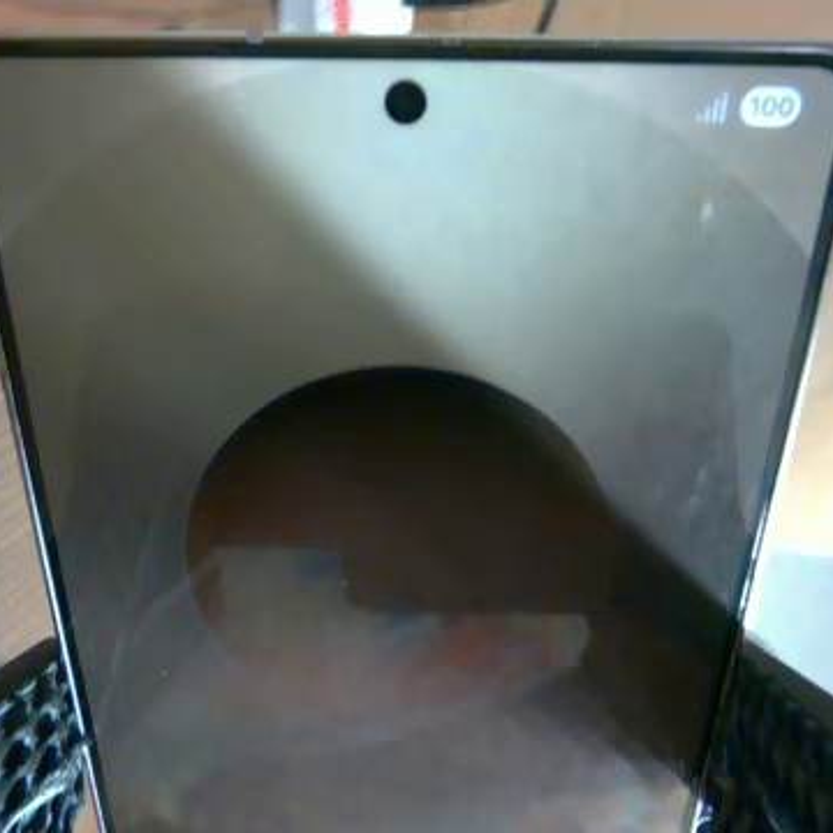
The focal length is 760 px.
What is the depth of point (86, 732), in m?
0.093
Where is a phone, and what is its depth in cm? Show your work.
Position in the image: (406, 276)
Edge pixels: (17, 435), (787, 435)
Apparent size = 787 - 17 = 770 px
True size ≈ 8.2 cm
Distance from the camera = focal length × true size / apparent size = 760 × 8.2 / 770 = 8.1 cm
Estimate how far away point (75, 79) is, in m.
0.067
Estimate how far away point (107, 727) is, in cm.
9.3
